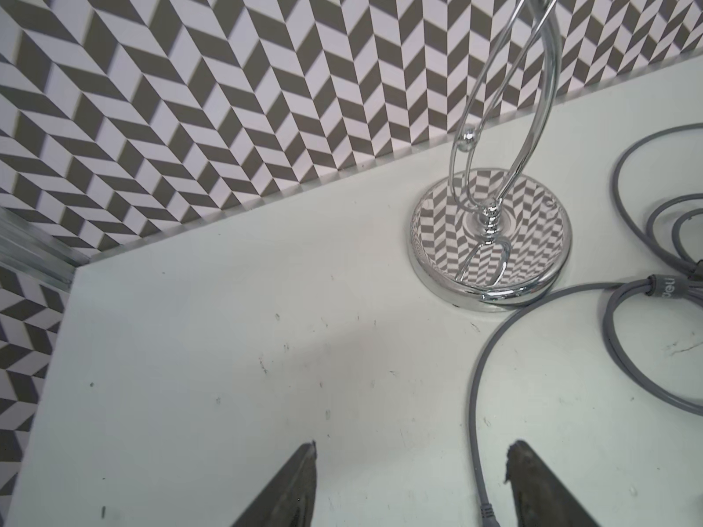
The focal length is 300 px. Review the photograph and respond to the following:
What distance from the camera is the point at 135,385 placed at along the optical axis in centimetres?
29.1

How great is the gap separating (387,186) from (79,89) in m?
0.269

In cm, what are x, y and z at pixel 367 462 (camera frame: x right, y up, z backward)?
(1.2, -13.3, -20.3)

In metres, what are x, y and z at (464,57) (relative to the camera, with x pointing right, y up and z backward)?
(0.123, 0.205, -0.314)

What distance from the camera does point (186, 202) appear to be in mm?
383

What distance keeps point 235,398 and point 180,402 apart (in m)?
0.050

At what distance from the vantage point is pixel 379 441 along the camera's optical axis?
20.8 cm

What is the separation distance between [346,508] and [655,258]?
0.313 meters

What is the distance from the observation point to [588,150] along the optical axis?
0.298 meters

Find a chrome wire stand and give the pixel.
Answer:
[490,236]

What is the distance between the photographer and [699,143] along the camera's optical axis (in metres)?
0.266

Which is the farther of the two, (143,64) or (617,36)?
(617,36)

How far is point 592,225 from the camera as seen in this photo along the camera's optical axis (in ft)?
0.818

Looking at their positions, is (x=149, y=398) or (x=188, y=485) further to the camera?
(x=149, y=398)

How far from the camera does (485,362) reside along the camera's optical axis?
0.696 feet

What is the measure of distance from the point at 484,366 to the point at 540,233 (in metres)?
0.119

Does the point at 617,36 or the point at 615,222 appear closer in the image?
the point at 615,222

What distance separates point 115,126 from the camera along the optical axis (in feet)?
1.028
